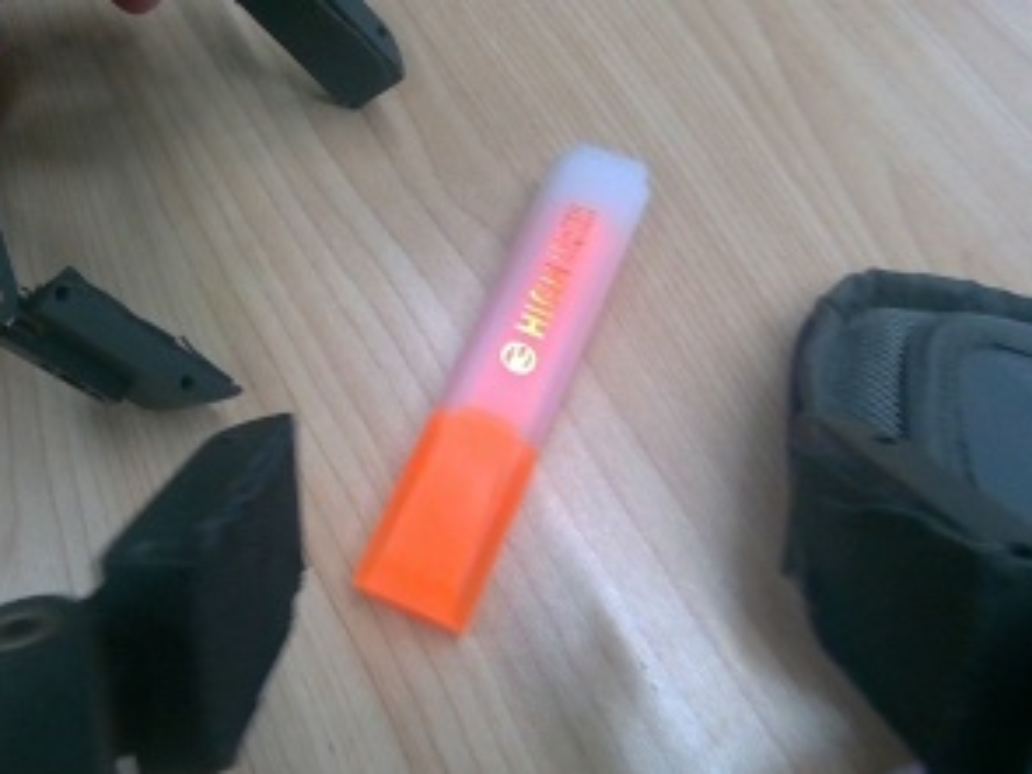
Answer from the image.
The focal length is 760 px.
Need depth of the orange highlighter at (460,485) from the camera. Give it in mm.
About 147 mm from the camera.

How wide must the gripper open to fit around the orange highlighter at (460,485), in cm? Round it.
About 2 cm.

